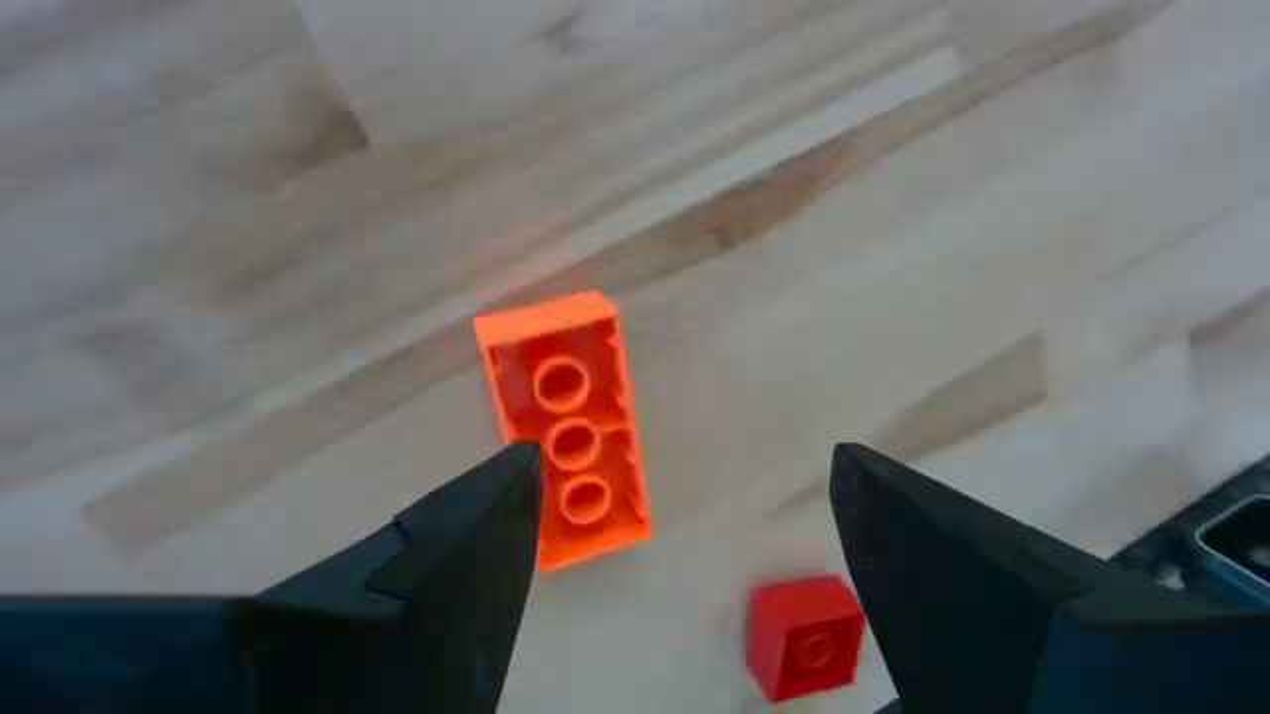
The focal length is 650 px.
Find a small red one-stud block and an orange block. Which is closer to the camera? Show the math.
Small red one-stud block: at (804, 627), depth: about 20.5 cm
Orange block: at (552, 350), depth: about 14.9 cm
Comparison: 14.9 < 20.5
Closer: orange block
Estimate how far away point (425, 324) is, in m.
0.158
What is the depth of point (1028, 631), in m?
0.062
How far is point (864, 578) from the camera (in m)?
0.094
